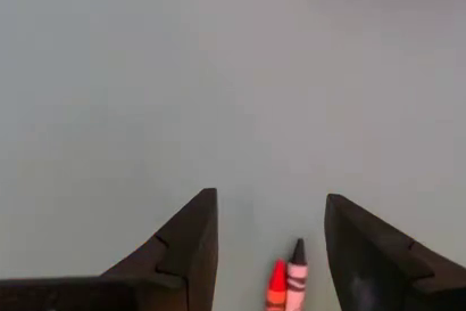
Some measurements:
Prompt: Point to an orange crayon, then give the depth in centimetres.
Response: (x=276, y=304), 16.0 centimetres

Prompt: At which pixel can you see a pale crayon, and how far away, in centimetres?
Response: (x=296, y=281), 16.1 centimetres

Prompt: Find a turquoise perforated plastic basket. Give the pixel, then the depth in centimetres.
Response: I can't spot any turquoise perforated plastic basket.

